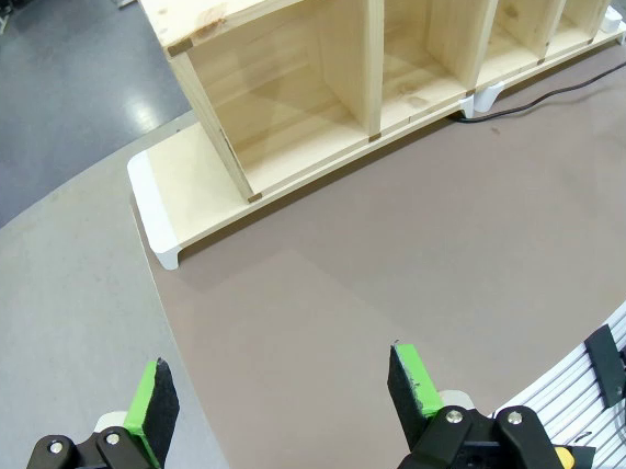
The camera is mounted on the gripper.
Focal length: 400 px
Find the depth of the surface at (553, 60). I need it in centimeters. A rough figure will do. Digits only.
61
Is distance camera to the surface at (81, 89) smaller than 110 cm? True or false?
false
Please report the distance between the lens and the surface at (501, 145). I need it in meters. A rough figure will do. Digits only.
0.60
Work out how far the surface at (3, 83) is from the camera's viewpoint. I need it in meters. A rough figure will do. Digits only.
2.04
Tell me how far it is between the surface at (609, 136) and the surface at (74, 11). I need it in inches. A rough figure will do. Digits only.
127
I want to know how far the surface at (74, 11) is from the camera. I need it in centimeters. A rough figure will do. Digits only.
225
